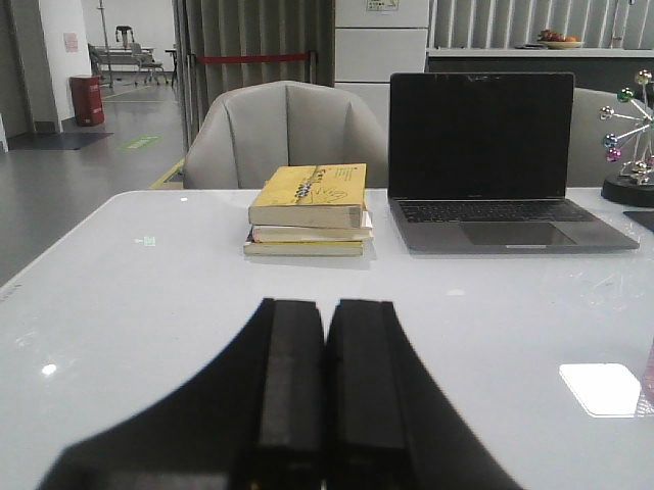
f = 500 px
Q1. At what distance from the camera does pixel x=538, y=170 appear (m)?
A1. Roughly 0.834 m.

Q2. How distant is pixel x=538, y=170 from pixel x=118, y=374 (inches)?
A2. Roughly 27.5 in.

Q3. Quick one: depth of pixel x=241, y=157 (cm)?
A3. Roughly 113.2 cm.

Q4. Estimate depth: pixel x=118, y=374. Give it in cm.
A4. Roughly 42.0 cm.

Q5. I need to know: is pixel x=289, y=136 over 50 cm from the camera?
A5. Yes.

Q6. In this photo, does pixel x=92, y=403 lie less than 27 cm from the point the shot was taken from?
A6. No.

